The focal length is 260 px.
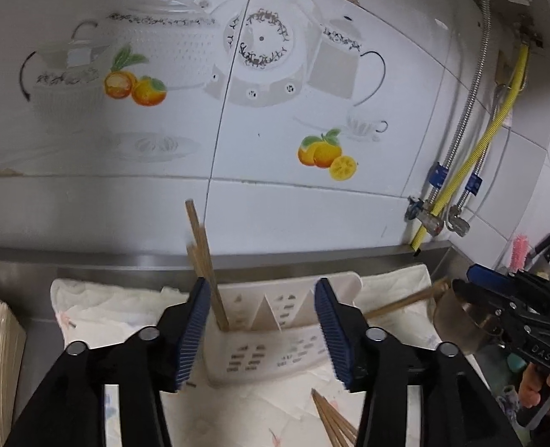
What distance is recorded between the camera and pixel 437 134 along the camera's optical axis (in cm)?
37.2

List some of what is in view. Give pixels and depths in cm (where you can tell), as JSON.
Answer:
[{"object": "divided utensil holder", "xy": [285, 325]}, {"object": "upright chopsticks", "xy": [204, 266]}, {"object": "tiled wall", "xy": [101, 208], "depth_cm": 24.5}, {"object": "loose chopsticks", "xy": [333, 426], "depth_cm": 25.6}]

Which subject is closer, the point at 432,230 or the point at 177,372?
the point at 177,372

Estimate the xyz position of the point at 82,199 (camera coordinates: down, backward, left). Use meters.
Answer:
(-0.026, -0.231, 0.215)

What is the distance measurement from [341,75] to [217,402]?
0.424 m

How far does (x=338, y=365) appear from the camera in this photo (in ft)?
0.256

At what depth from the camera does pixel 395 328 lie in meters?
0.443

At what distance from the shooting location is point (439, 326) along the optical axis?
1.445ft

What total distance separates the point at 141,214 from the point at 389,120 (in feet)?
1.145

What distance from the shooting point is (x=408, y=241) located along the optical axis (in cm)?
51.5

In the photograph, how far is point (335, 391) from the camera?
0.310 metres

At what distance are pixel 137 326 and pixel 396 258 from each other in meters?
0.480

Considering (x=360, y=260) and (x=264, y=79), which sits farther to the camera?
(x=360, y=260)

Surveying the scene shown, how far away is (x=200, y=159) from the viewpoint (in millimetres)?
262

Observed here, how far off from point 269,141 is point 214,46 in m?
0.122

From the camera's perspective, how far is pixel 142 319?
287mm

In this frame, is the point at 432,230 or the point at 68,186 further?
the point at 432,230

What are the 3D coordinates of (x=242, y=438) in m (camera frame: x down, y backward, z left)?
(0.256, -0.226, 0.034)
